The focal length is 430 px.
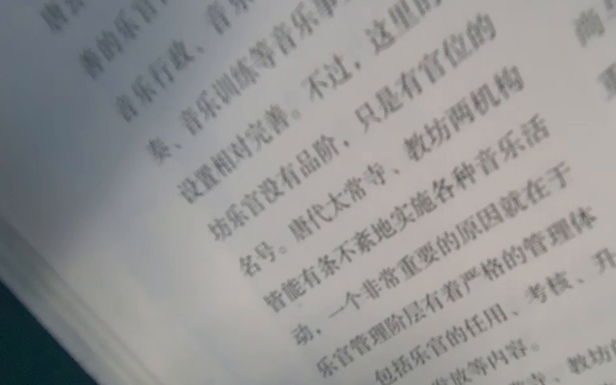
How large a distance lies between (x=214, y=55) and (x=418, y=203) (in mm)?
38

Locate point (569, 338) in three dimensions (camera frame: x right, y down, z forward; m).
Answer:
(0.046, 0.025, 0.068)

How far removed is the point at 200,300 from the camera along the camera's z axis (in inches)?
3.49

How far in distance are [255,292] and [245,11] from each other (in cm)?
4.5

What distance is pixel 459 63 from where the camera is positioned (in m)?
0.059

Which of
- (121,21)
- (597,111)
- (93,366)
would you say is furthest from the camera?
(93,366)

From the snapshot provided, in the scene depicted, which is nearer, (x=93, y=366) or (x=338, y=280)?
(x=338, y=280)

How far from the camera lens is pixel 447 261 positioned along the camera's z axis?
71mm

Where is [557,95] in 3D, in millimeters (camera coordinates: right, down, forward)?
(36, -13, 56)

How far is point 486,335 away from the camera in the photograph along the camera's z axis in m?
0.074

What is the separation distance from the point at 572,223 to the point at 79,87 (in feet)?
0.270

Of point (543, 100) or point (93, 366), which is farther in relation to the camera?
point (93, 366)

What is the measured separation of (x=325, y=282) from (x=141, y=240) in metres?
0.034

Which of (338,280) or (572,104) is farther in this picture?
(338,280)

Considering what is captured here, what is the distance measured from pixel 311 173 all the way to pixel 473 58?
0.031 meters

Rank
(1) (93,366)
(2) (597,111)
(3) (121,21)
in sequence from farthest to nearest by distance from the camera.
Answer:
(1) (93,366)
(3) (121,21)
(2) (597,111)

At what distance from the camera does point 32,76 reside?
0.275 feet

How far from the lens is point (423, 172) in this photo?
0.067m

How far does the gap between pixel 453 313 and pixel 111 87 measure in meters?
0.067

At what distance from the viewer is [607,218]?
0.059 metres

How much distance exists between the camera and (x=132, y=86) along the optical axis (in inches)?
3.08

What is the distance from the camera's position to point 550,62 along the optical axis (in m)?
0.055

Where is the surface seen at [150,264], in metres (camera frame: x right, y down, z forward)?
(-0.027, 0.012, 0.089)
